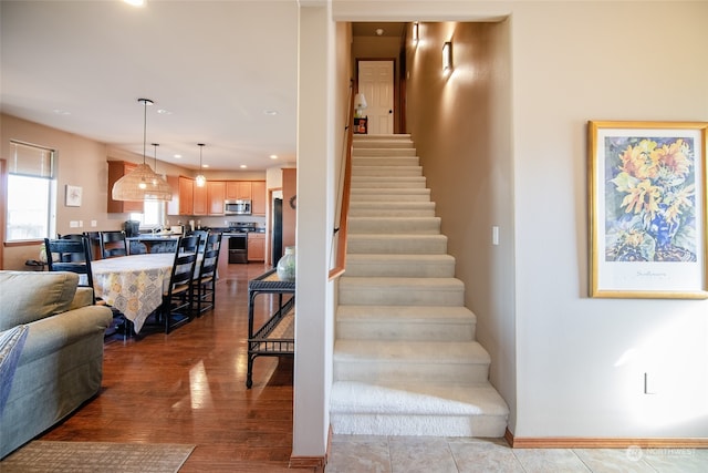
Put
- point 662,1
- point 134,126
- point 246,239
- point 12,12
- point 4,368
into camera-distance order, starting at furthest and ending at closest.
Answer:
point 246,239 > point 134,126 > point 12,12 > point 662,1 > point 4,368

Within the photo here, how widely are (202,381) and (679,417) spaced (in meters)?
3.11

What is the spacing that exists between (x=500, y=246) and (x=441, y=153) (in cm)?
159

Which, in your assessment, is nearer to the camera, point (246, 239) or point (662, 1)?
point (662, 1)

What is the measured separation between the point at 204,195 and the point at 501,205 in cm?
883

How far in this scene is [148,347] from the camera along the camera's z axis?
3.19m

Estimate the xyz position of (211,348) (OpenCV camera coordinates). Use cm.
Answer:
(-140, 110, 318)

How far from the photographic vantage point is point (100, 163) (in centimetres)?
594

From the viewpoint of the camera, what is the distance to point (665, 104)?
6.02 feet

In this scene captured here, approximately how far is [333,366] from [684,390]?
6.66 feet

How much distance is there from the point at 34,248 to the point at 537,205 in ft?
21.1

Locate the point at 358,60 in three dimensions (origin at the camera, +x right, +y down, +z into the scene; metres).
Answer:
(0.11, -3.79, 6.97)

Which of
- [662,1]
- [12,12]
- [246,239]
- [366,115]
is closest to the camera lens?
[662,1]

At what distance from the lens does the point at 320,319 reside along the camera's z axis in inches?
66.1

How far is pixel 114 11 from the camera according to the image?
2334mm

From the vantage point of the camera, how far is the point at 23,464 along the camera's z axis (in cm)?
165

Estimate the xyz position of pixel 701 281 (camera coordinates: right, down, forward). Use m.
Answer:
(1.95, 0.25, 1.81)

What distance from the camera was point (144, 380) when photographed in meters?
2.54

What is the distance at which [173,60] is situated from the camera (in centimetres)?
302

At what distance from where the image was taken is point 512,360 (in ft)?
6.15

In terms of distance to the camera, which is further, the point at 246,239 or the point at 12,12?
the point at 246,239

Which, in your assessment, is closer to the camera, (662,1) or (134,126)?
(662,1)

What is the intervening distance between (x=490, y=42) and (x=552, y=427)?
238 centimetres
